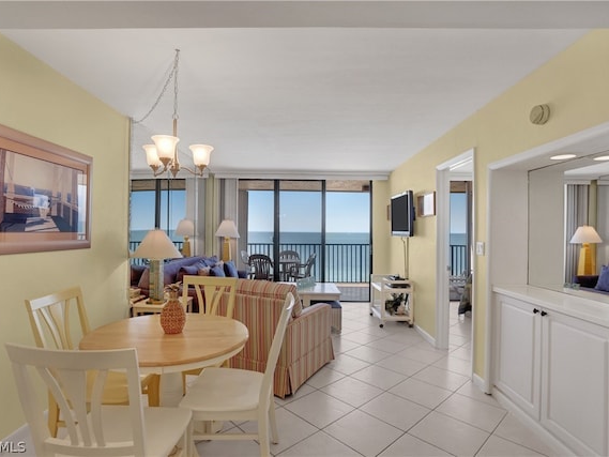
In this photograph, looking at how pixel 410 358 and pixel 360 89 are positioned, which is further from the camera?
pixel 410 358

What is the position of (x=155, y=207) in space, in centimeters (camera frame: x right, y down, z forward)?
(-177, -25, 388)

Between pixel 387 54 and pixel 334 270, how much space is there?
6.06 metres

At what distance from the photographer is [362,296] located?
270 inches

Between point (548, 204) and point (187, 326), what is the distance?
111 inches

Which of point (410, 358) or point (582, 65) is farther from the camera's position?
point (410, 358)

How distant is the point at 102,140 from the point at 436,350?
409 centimetres

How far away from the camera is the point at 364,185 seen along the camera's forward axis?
6892 mm

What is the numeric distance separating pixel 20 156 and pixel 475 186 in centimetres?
344

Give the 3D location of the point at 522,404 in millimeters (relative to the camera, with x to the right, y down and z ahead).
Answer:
(1538, 1240, 2406)

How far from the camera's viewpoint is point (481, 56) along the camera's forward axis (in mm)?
2096

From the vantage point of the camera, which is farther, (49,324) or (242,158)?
(242,158)

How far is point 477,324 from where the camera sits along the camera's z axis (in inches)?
117

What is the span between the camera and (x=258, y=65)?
2187mm

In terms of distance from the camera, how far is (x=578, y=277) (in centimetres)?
241

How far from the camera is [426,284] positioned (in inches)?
172

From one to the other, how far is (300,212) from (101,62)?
4.95 m

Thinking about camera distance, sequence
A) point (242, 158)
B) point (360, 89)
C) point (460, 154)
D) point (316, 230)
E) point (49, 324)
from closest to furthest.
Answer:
1. point (49, 324)
2. point (360, 89)
3. point (460, 154)
4. point (242, 158)
5. point (316, 230)

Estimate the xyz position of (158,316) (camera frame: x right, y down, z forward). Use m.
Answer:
(-0.99, 0.60, 2.22)

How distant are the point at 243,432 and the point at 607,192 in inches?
110

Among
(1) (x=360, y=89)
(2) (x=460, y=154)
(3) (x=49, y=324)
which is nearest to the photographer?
(3) (x=49, y=324)

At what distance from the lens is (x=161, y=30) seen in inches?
71.0

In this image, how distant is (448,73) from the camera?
2307 mm
